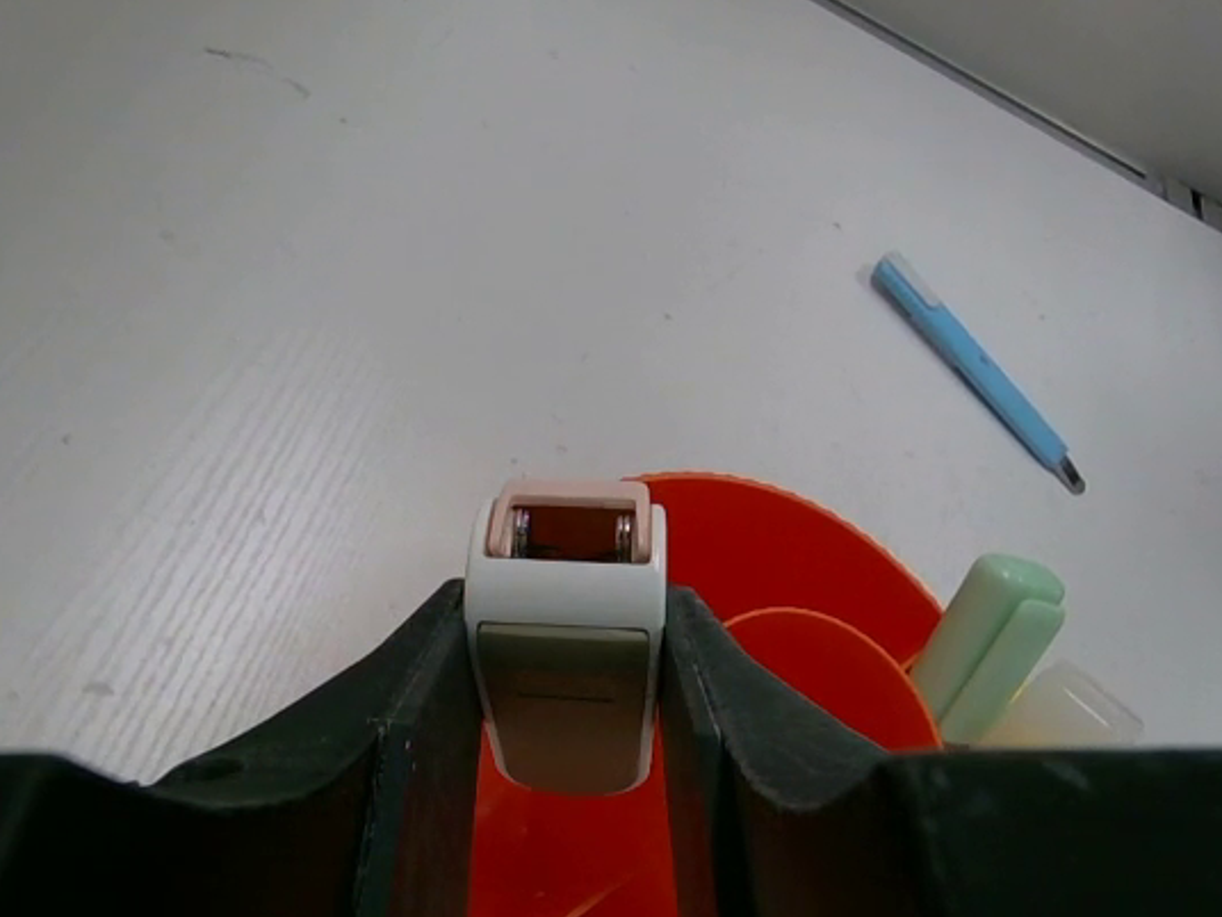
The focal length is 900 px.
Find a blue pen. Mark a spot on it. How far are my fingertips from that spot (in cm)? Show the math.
Where the fingertips would meet: pixel (575, 600), depth ≈ 14.9 cm
Blue pen: pixel (974, 368), depth ≈ 41.2 cm
Forward = object depth − fingertip depth = 41.2 − 14.9 = 26.3 cm
Right of the fingertips ≈ 17.4 cm
Down from the fingertips ≈ -7.9 cm
Distance = √(forward² + right² + down²) = √(26.3² + 17.4² + (-7.9)²) = 32.5 cm
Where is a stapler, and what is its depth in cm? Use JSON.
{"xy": [566, 674], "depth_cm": 12.7}
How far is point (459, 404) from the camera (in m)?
0.32
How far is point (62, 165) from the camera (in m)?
0.31
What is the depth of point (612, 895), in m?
0.17
